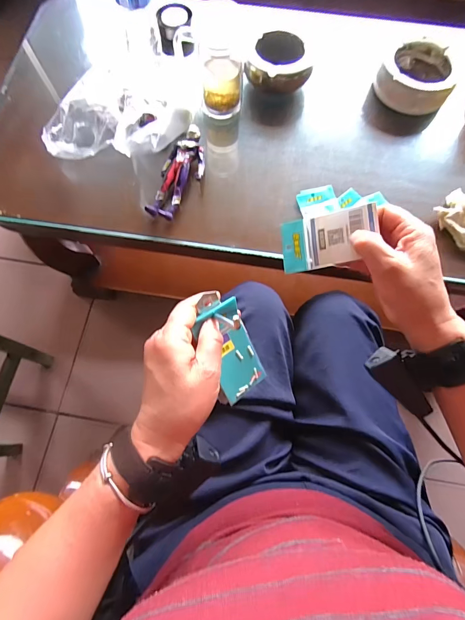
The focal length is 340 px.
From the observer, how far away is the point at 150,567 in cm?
35.1

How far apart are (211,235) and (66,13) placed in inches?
24.10

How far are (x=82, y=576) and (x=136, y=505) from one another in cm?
6.3

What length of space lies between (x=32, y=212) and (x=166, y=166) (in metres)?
0.25

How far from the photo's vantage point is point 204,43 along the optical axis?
23.76 inches

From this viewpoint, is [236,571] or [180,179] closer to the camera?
[236,571]

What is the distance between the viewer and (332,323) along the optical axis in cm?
51.1

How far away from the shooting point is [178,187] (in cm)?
54.7

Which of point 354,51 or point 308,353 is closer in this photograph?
point 308,353

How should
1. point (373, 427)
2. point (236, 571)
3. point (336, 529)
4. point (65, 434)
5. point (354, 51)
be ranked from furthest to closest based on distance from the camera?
point (65, 434) > point (354, 51) > point (373, 427) > point (336, 529) > point (236, 571)

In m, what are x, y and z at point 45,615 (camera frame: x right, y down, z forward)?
(-0.136, 0.223, 0.244)

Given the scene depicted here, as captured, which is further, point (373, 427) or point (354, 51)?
point (354, 51)

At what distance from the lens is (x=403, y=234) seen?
0.31m

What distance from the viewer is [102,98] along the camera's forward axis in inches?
22.74

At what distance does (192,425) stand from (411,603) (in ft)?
0.59

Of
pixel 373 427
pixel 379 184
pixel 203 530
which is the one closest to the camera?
pixel 203 530

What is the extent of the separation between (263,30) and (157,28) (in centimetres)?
20.8

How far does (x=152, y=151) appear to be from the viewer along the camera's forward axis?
0.56m

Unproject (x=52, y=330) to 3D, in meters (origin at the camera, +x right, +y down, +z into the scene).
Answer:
(-0.504, 0.058, 0.938)

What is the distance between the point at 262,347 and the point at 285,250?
0.16 meters

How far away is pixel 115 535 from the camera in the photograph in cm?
26.6

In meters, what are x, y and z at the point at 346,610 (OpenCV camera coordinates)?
(0.070, 0.184, 0.205)

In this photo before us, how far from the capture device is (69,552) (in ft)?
0.83
